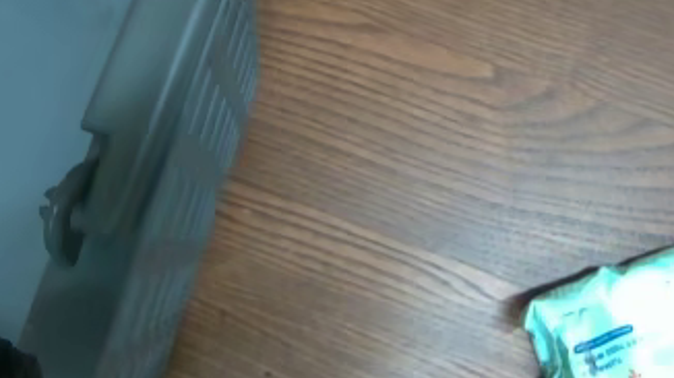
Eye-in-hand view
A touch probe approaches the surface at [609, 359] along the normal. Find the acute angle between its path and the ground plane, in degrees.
81
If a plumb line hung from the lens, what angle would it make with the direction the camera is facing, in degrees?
6
